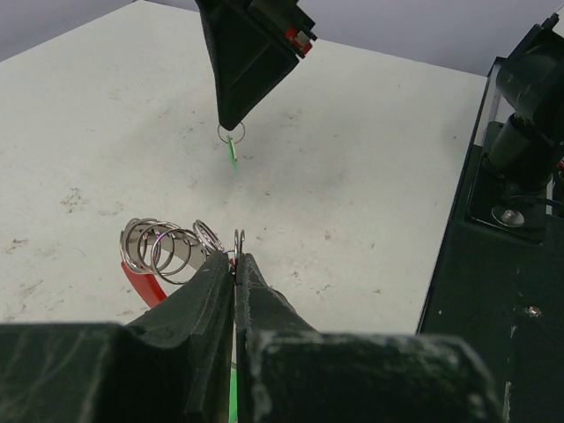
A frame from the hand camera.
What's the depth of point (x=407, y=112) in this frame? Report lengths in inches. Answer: The z-distance from the camera to point (x=407, y=112) is 21.3 inches.
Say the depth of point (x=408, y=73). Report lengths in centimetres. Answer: The depth of point (x=408, y=73) is 61.9 centimetres.
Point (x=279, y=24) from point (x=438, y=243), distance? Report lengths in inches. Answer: Straight-line distance, point (x=279, y=24) to point (x=438, y=243): 9.9 inches.
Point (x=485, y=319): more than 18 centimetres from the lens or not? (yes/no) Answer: yes
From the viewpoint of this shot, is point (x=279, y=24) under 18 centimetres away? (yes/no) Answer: no
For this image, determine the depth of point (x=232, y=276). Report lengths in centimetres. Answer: Point (x=232, y=276) sits 12.8 centimetres from the camera.
